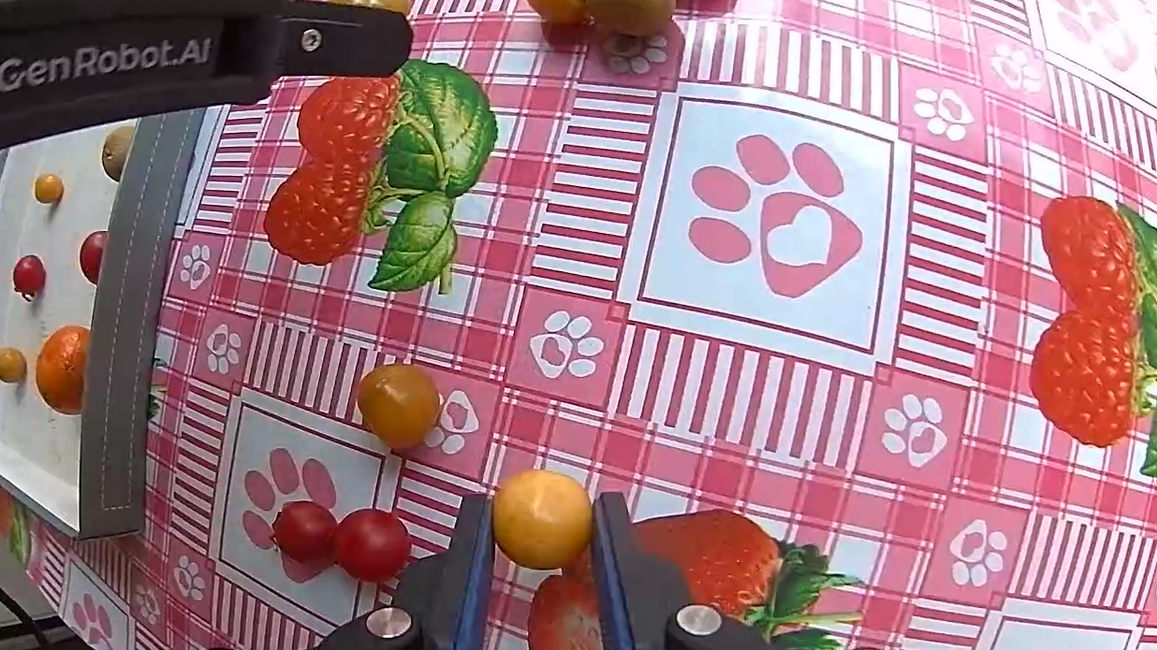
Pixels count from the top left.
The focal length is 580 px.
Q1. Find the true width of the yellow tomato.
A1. 2.2 cm or so.

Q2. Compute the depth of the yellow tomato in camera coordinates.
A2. The camera is 14.9 cm from the yellow tomato.

